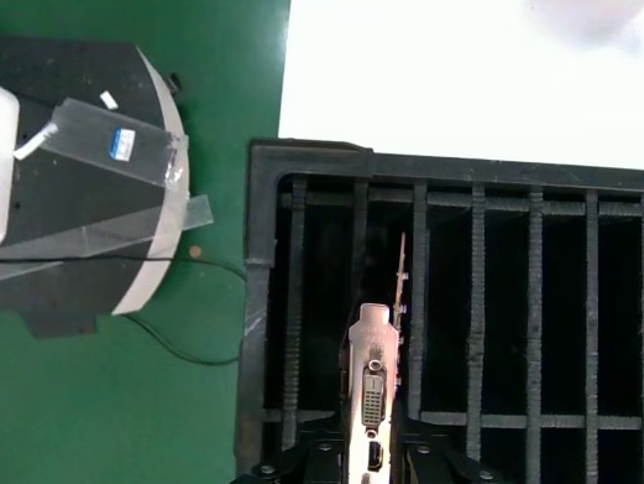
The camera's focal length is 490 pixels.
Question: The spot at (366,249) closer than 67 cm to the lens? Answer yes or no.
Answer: yes

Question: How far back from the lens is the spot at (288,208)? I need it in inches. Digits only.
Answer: 12.5

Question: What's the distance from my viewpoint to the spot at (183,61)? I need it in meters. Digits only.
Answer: 1.141

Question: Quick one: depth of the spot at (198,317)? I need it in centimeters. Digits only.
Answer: 111.7

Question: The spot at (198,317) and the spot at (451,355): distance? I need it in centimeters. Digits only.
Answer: 85.9

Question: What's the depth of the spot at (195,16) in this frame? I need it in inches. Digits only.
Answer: 45.1

